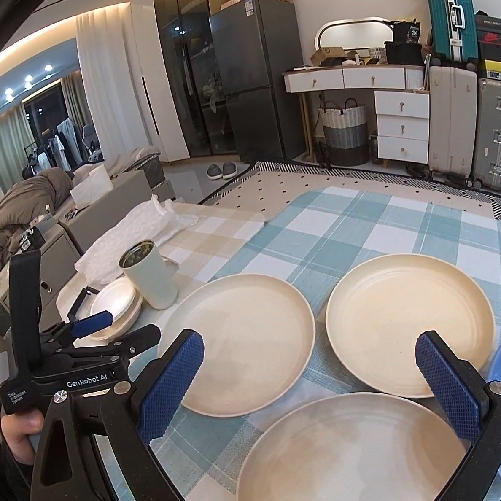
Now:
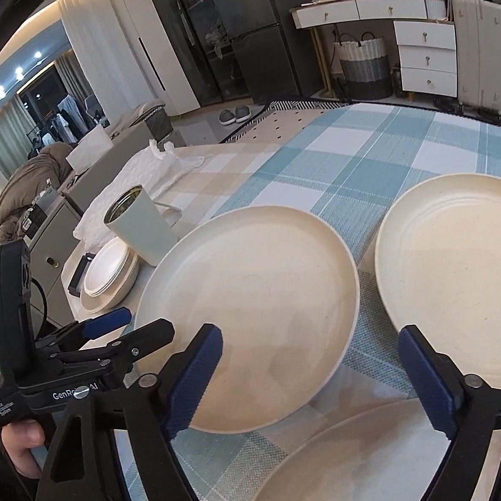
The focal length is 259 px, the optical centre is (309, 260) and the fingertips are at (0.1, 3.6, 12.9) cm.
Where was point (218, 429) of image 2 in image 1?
[214, 413]
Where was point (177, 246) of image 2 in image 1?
[187, 299]
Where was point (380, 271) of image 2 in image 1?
[329, 324]
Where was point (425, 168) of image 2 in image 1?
[373, 248]
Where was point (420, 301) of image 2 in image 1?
[357, 346]
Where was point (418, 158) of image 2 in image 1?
[369, 239]
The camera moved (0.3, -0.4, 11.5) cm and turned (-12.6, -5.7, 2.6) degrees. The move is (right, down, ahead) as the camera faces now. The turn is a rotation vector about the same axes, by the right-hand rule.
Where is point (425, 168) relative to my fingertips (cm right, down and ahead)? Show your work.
Same point in image 1: (373, 248)
Lens distortion: too large to triangulate
Depth: about 27.7 cm
Right of the camera: about 14.1 cm
Down from the camera: about -11.2 cm
From the fingertips = (right, down, depth) - fingertips = (14.1, -11.2, 27.7) - (0.1, 3.6, 12.9) = (14.0, -14.8, 14.8) cm
Would closing now pinch that exact spot? no
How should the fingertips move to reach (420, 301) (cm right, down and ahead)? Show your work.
Same point in image 1: (357, 346)
Lens distortion: too large to triangulate
Depth: about 17.0 cm
Right of the camera: about 7.9 cm
Down from the camera: about 2.9 cm
From the fingertips = (right, down, depth) - fingertips = (7.9, 2.9, 17.0) - (0.1, 3.6, 12.9) = (7.8, -0.7, 4.1) cm
Would closing now pinch that exact spot? no
